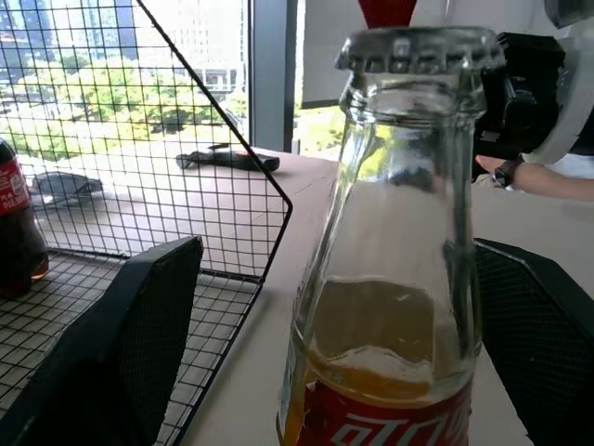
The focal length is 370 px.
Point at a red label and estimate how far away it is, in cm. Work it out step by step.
Location: (381, 423)
Opposite edges: (303, 413), (470, 413)
Apparent span = 470 − 303 = 167 px
Actual span ≈ 4.0 cm
Distance from the camera = focal length × actual span / apparent span = 370 × 4.0 / 167 = 8.9 cm
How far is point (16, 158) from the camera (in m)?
0.282
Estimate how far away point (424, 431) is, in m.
0.080
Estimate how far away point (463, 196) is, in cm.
7.6
